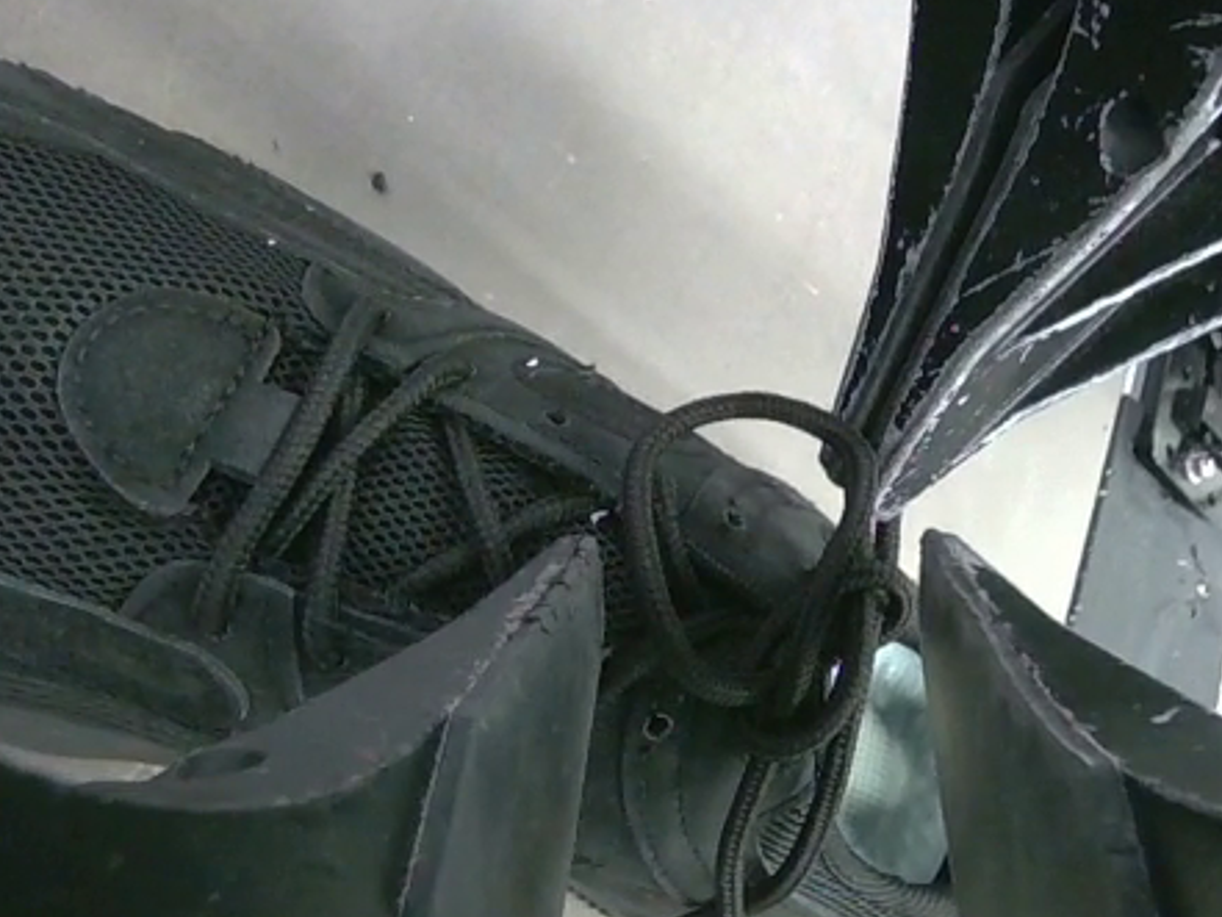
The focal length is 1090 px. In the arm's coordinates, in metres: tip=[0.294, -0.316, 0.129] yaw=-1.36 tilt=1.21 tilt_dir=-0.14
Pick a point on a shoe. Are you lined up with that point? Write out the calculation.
Shoe: pixel (195, 450)
Going straight down, the gripper lands at: (708, 566)
Error right in the picture ≈ -0.064 m
Error up in the picture ≈ 0.014 m
Picture right, in the arm's axes = (cos(yaw), sin(yaw)) = (cos(-1.36), sin(-1.36)) = (0.209, -0.978)
Picture up, in the arm's axes = (-sin(yaw), cos(yaw)) = (0.978, 0.209)
Move = error right · picture right + error up · picture up = -0.064 · (0.209, -0.978) + 0.014 · (0.978, 0.209) = (0.000, 0.066) m
Target = tip + move = (0.294, -0.316) + (0.000, 0.066) = (0.294, -0.250) m
Distance to move = √(0.000² + 0.066²) = 0.066 m
Lined up (within 0.02 m)? 0.066 ≥ 0.02, so no
